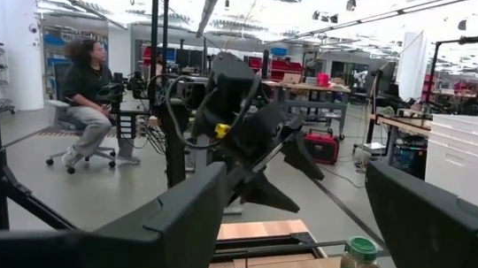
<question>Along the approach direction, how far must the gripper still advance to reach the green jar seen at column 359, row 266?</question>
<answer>8.7 inches.</answer>
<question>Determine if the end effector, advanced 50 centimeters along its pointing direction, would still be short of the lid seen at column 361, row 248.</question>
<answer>No.</answer>
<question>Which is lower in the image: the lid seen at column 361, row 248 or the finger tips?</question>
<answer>The lid seen at column 361, row 248.</answer>
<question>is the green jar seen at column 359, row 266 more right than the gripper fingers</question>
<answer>Yes.</answer>
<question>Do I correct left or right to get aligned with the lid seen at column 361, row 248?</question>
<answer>Right.</answer>
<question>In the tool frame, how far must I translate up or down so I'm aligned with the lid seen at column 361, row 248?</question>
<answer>10.3 inches down.</answer>
